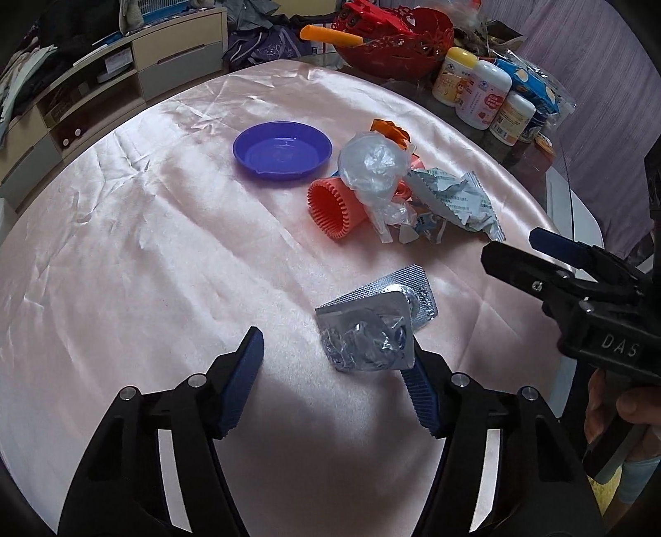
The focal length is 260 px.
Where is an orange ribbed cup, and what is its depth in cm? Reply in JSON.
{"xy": [333, 209], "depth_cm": 15.6}
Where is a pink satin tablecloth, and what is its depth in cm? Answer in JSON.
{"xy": [124, 256], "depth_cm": 13.4}
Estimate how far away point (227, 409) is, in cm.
6.8
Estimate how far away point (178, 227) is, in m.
0.150
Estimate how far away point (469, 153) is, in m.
0.213
